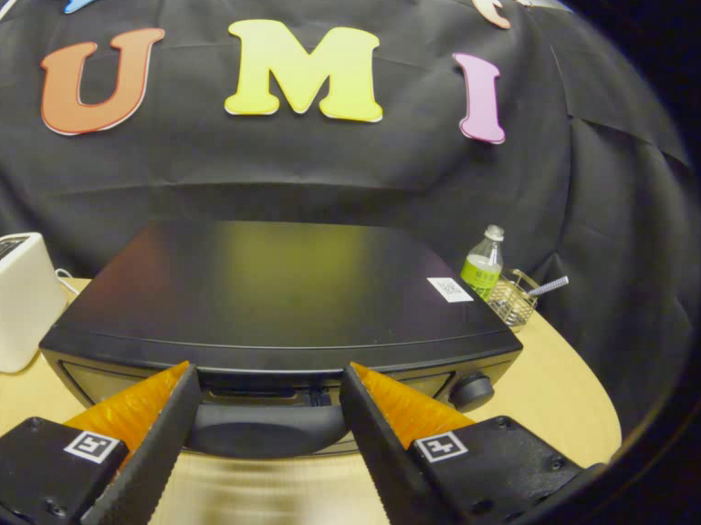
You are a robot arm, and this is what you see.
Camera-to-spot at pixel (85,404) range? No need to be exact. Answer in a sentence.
The camera is 121 millimetres from the spot at pixel (85,404).
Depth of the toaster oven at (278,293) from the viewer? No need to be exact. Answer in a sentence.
The depth is 197 millimetres.
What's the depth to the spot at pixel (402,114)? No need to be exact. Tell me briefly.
Depth: 590 millimetres.
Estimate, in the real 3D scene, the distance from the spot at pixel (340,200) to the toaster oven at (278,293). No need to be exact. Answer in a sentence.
My estimate is 465 millimetres.
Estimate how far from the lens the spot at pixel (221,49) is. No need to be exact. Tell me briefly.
About 400 millimetres.
